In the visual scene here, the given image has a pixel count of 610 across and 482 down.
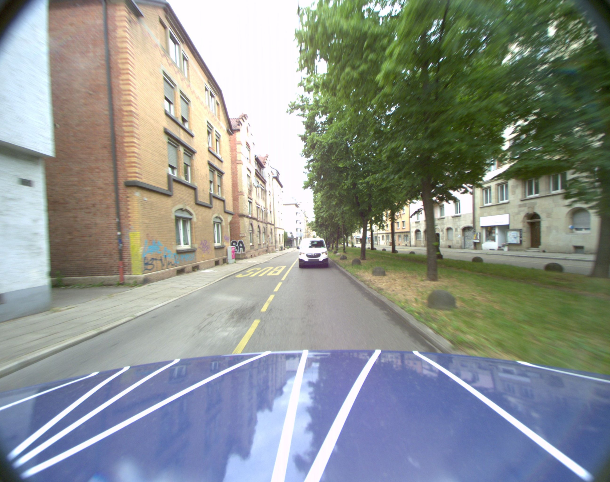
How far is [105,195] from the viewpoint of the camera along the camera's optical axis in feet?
26.9

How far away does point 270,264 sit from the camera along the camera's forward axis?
58.1 ft

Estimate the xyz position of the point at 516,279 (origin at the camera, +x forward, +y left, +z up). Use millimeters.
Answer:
(7019, -6896, -1168)

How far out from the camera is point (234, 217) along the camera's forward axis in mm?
21633

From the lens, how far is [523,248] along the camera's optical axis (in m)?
18.6

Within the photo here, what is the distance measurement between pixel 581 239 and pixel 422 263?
39.2 feet

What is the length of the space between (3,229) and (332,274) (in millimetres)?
10258

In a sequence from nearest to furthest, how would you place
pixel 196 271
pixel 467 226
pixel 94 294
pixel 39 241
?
pixel 39 241 < pixel 94 294 < pixel 196 271 < pixel 467 226

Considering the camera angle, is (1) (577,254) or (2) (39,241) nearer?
(2) (39,241)

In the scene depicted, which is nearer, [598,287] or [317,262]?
[598,287]

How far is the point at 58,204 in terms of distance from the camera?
8251 mm

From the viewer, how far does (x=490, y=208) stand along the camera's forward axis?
21.7 meters

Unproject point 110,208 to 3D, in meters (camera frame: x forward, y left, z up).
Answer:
(8.22, 7.52, 1.32)

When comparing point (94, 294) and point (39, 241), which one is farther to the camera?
point (94, 294)

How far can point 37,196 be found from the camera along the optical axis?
5204mm

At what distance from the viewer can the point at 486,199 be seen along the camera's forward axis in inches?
891

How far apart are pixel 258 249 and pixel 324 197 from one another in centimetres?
1500

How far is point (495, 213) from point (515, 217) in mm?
2103

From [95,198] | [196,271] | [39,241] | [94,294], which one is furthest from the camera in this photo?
[196,271]

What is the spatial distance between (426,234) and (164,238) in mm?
10626

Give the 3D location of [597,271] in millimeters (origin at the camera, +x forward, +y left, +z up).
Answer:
(6159, -8374, -805)

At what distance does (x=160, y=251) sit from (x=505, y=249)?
27209 millimetres

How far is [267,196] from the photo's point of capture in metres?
33.3
